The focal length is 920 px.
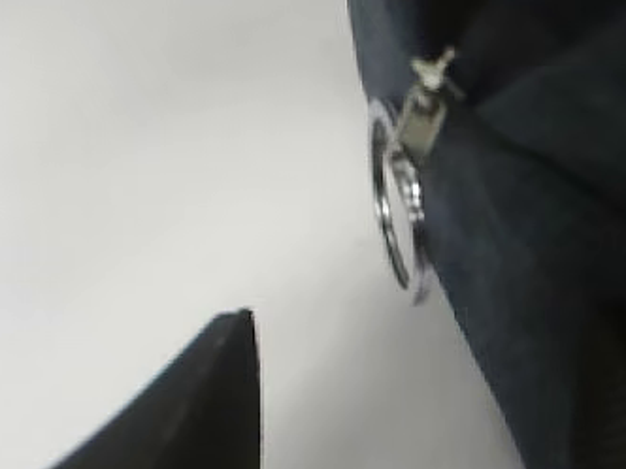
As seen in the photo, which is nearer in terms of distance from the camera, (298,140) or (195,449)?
(195,449)

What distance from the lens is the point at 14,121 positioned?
0.22 m

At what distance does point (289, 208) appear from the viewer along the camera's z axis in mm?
209

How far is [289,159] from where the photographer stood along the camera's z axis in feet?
0.70

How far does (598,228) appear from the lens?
111 millimetres

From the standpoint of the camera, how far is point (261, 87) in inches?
8.65

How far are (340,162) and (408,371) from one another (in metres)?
0.05

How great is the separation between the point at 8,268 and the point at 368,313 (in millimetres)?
77

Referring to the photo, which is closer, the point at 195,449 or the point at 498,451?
the point at 195,449

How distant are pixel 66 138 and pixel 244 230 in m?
0.05

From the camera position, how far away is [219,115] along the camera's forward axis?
0.22m

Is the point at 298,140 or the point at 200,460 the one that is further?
the point at 298,140

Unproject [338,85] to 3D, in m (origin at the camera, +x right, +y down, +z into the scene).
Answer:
(0.006, -0.035, 0.219)

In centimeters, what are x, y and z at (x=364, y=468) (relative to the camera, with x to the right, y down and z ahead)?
(1.1, 4.7, 18.9)

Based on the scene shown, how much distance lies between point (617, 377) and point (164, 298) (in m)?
0.12

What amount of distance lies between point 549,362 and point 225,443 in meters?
0.05

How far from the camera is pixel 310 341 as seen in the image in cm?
19.8

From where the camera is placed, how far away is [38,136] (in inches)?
8.56

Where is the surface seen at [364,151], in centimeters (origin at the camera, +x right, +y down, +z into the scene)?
(1.2, -1.9, 21.4)

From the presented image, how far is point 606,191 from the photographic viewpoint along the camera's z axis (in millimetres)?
107

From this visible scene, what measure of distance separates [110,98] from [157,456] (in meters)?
0.15
